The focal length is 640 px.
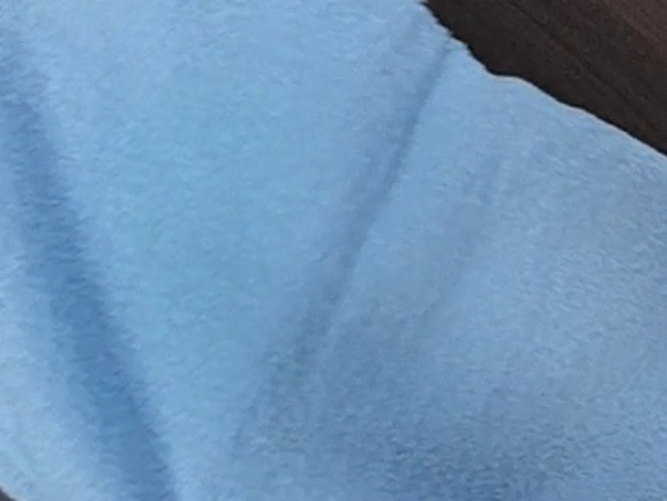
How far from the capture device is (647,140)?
177mm

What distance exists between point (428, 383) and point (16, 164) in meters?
0.12

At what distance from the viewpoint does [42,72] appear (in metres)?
0.16

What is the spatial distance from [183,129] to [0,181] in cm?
5.3

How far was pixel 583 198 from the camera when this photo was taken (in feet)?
0.55

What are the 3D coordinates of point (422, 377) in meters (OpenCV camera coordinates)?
(0.023, 0.032, 0.159)

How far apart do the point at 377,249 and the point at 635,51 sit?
0.350 feet

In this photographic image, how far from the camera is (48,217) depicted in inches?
6.18

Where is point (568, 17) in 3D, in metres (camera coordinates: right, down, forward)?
(0.072, -0.073, 0.180)

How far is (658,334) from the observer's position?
16.7cm

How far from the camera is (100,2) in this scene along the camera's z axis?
16.7 cm

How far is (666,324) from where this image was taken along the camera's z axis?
0.17m

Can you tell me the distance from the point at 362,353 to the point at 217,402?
0.126 feet

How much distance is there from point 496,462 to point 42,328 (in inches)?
4.88

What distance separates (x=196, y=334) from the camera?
156 millimetres

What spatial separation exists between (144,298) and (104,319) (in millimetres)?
12

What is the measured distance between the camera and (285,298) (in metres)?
0.16

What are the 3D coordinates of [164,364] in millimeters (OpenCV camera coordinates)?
(-42, 28, 154)
